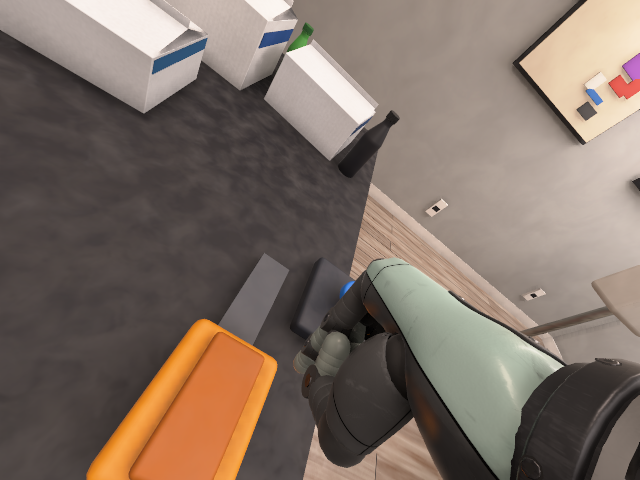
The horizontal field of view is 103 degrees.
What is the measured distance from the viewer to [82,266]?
0.276 m

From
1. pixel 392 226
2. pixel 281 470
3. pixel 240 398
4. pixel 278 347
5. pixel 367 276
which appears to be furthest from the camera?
pixel 392 226

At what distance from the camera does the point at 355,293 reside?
145mm

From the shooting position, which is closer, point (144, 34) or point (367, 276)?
point (367, 276)

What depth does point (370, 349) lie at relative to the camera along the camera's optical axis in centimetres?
9.4

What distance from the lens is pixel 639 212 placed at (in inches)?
88.31

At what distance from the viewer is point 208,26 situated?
60.2 centimetres

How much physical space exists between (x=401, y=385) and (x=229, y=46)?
0.789 m

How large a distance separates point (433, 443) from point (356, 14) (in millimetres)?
2557

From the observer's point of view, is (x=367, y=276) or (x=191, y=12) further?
(x=191, y=12)

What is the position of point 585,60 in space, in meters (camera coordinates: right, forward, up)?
(1.791, 1.709, 1.211)

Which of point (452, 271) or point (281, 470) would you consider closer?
point (281, 470)

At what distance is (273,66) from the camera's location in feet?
2.722

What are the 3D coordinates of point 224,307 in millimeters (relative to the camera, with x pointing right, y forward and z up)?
(-129, 341, -91)

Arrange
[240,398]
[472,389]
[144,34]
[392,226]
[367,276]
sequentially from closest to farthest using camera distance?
[472,389]
[367,276]
[240,398]
[144,34]
[392,226]

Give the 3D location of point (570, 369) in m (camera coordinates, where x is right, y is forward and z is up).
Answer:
(0.059, 0.059, -0.030)

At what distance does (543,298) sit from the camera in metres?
3.059

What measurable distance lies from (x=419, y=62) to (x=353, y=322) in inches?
96.85

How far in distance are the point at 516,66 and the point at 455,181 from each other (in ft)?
3.099

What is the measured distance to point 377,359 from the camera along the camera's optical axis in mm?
90

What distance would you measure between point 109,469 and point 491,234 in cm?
324.0

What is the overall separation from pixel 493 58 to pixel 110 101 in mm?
2446

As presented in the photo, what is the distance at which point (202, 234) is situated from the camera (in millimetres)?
382
